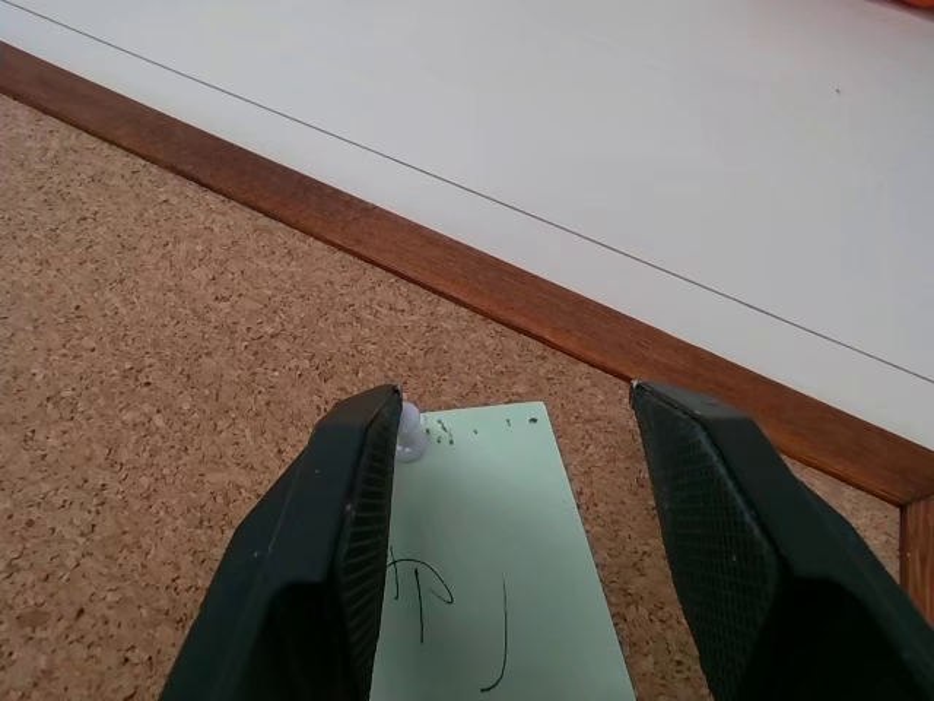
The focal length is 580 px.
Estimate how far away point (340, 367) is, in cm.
12.4
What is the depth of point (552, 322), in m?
0.138
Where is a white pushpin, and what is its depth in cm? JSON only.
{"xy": [413, 438], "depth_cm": 11.3}
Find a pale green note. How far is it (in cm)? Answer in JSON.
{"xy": [501, 617], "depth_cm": 9.7}
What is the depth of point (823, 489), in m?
0.121
